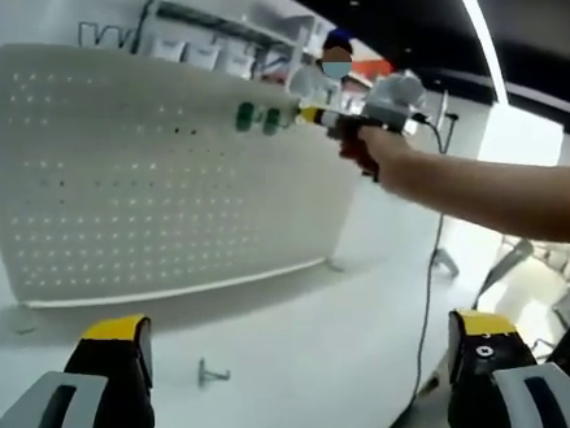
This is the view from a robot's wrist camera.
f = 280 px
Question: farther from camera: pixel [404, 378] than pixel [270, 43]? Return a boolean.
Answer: False

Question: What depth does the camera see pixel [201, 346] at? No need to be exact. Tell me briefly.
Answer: Looks like 36 centimeters.

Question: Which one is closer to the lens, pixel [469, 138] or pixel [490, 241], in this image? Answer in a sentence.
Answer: I'd say pixel [490, 241].

